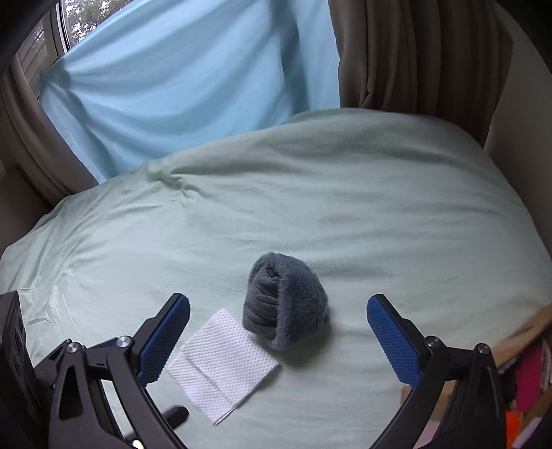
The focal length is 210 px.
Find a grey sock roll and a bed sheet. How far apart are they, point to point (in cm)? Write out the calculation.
Grey sock roll: pixel (286, 299), depth ≈ 18.6 cm
Bed sheet: pixel (393, 204), depth ≈ 28.5 cm
Offset across the image ≈ 20.0 cm
Depth offset = 28.5 - 18.6 = 9.9 cm
Straight-line distance = sqrt(offset across the image^2 + depth offset^2) = sqrt(20.0^2 + 9.9^2) = 22.3 cm
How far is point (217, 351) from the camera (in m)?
0.217
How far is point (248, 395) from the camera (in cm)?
18.2
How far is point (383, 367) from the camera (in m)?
0.173
